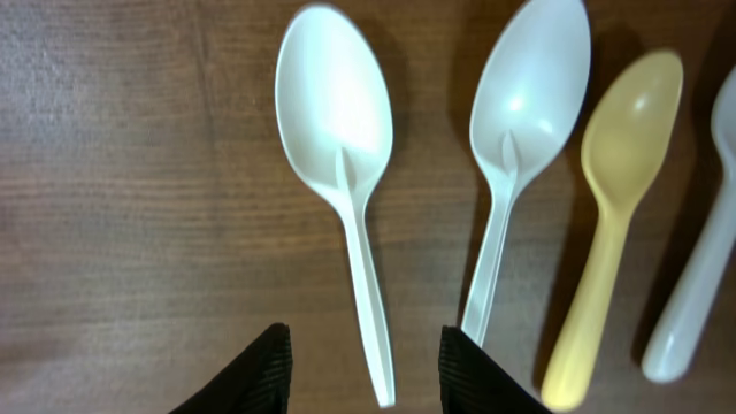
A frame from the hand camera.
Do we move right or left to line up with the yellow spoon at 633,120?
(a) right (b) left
(a)
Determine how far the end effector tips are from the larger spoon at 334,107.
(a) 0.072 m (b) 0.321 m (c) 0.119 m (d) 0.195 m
(a)
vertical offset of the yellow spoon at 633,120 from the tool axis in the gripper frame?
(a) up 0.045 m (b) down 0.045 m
(a)
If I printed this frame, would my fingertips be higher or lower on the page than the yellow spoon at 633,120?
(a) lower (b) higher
(a)
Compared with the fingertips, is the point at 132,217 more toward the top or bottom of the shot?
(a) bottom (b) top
(b)
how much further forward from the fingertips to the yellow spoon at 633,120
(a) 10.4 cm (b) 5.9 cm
(b)
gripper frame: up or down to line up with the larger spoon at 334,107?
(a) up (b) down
(a)
